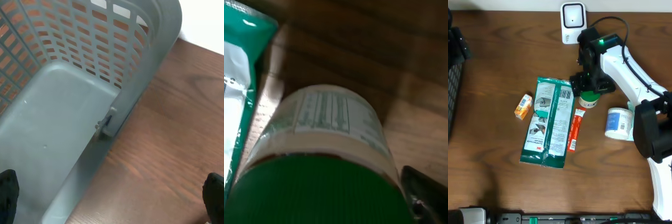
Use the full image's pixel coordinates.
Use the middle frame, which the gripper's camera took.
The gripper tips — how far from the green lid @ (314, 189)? 4.1 cm
